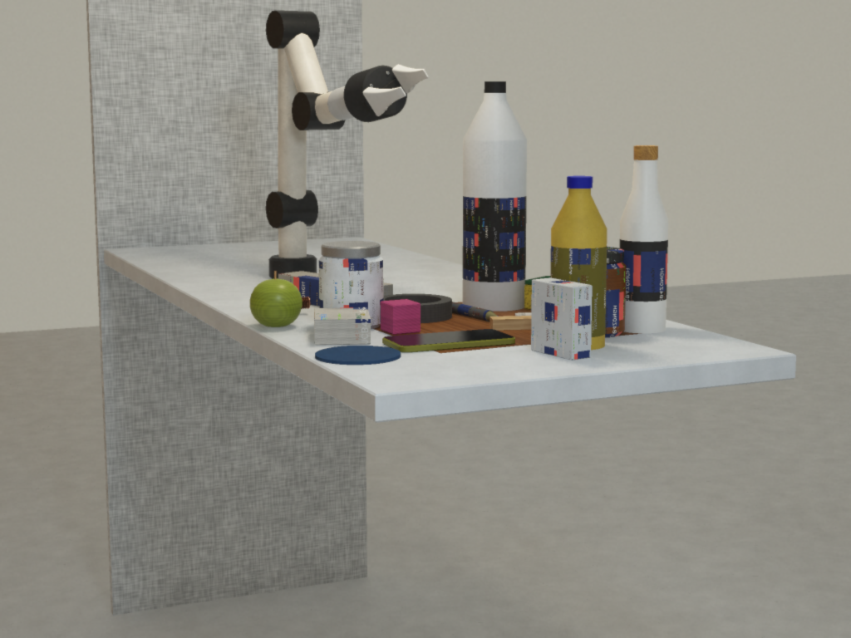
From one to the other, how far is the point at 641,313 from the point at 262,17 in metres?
1.28

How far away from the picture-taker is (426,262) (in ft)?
8.06

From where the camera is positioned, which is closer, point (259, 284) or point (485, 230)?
point (259, 284)

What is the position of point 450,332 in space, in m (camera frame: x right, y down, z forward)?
(0.031, 0.017, 1.714)

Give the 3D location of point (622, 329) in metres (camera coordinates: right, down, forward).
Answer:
(0.243, 0.013, 1.733)

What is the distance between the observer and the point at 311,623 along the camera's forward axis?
2.75 meters

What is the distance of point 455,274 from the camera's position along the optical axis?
230.6 centimetres

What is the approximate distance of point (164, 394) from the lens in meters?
2.77

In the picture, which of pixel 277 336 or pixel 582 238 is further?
pixel 277 336

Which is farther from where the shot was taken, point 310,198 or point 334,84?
point 334,84

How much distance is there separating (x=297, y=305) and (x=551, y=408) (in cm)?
285.9

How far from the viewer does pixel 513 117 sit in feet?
6.28

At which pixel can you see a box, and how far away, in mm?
(341,326), 1679 mm

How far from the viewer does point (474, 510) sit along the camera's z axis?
11.403ft

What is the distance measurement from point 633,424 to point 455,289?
2330 millimetres

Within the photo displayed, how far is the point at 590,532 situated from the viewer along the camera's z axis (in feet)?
10.82

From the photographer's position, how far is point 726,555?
123.62 inches

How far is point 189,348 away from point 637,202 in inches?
50.38
